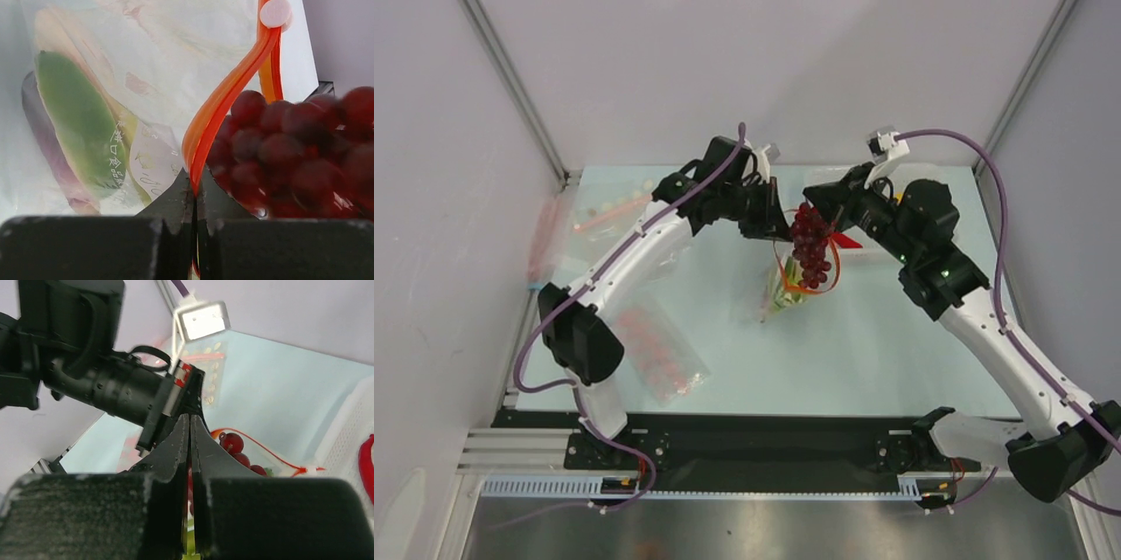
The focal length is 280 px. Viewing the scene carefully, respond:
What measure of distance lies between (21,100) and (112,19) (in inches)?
5.83

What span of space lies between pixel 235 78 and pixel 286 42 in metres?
0.505

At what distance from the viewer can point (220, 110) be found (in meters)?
0.125

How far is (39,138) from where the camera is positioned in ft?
1.084

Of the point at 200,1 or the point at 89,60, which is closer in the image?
the point at 89,60

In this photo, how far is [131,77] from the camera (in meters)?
0.384

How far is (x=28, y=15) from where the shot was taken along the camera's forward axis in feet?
0.979

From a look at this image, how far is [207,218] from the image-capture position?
7.7 centimetres

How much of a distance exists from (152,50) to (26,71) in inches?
6.44

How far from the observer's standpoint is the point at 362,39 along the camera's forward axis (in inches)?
23.28

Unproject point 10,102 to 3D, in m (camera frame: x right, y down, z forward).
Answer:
(-0.187, -0.041, 0.305)

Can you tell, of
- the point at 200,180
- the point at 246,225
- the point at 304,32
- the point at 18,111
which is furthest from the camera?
the point at 304,32

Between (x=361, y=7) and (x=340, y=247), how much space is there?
2.232ft

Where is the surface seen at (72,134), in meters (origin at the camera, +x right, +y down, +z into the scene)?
(-0.128, -0.007, 0.322)

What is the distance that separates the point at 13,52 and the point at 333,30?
2.047ft

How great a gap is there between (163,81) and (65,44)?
13.9cm

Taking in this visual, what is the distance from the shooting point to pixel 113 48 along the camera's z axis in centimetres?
36.7

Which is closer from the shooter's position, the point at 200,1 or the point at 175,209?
the point at 175,209

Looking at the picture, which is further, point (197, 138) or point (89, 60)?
point (89, 60)

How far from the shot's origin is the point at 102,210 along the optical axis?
369 mm

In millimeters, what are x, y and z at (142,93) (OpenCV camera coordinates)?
(-61, -65, 393)

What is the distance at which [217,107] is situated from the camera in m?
0.126

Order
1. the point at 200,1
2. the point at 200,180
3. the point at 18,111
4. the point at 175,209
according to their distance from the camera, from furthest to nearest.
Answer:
the point at 200,1 → the point at 18,111 → the point at 200,180 → the point at 175,209
